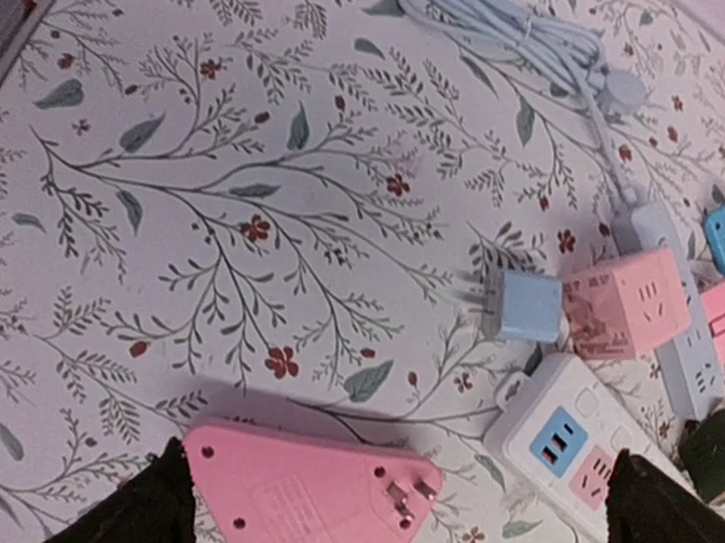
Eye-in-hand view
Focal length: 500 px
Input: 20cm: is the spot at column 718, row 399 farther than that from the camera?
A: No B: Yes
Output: B
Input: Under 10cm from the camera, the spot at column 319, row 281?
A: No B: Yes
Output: A
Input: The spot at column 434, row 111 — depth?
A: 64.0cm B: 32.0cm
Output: B
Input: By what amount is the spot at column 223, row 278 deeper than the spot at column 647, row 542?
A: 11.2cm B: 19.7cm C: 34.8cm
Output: B
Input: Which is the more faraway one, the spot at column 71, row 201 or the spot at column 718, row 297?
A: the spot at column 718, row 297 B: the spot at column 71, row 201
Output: A
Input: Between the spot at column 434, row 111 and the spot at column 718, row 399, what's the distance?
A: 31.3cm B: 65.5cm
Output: A
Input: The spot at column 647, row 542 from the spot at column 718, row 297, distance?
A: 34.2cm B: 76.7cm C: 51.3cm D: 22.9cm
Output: A
